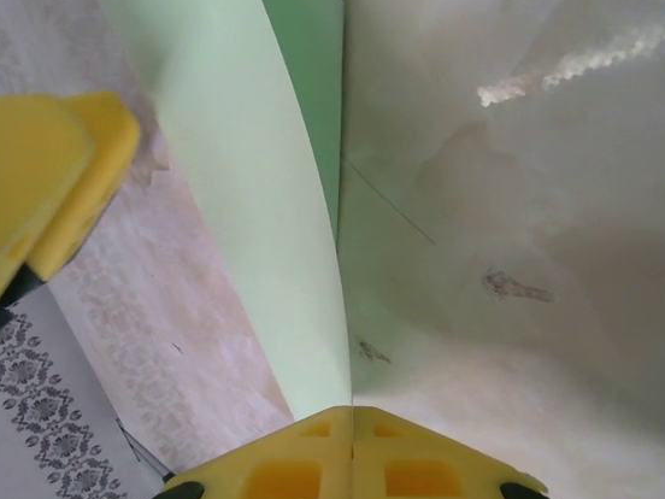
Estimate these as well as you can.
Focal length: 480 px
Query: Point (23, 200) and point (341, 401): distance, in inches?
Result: The distance is about 4.1 inches.
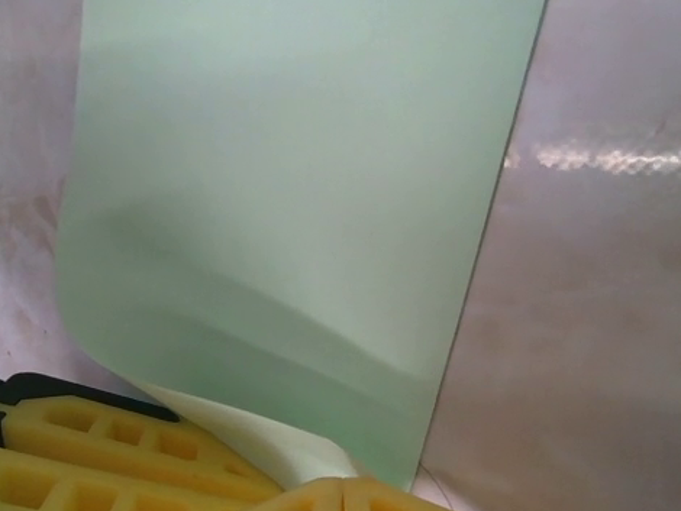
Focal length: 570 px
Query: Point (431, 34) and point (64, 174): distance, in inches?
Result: The distance is about 4.4 inches.
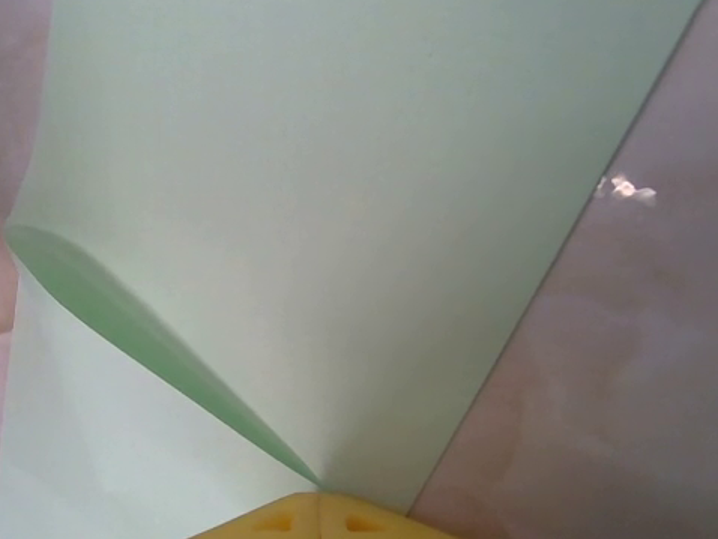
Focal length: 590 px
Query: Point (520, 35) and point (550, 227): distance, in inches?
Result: The distance is about 0.8 inches.
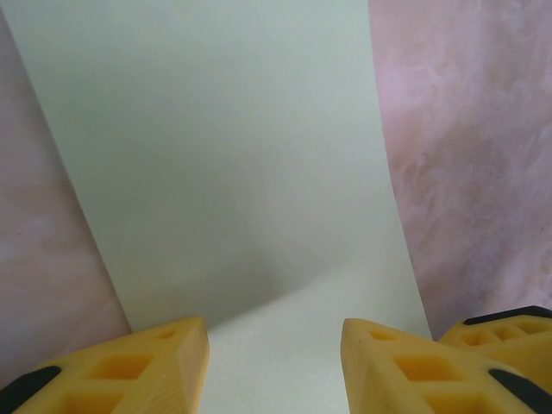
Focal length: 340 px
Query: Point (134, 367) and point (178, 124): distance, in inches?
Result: The distance is about 2.2 inches.
